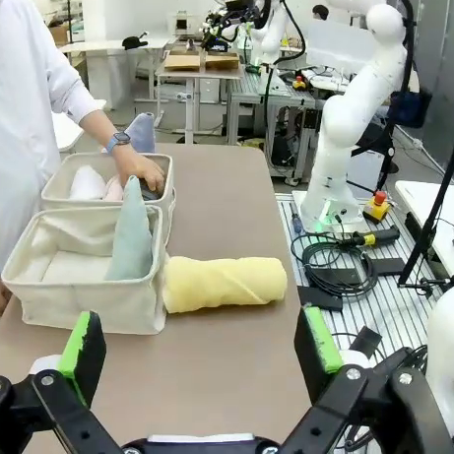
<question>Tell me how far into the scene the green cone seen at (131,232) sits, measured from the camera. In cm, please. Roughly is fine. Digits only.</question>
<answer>64</answer>
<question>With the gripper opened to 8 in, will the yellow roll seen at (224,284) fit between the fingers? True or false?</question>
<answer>True.</answer>
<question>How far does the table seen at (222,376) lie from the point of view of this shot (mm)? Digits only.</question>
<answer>555</answer>
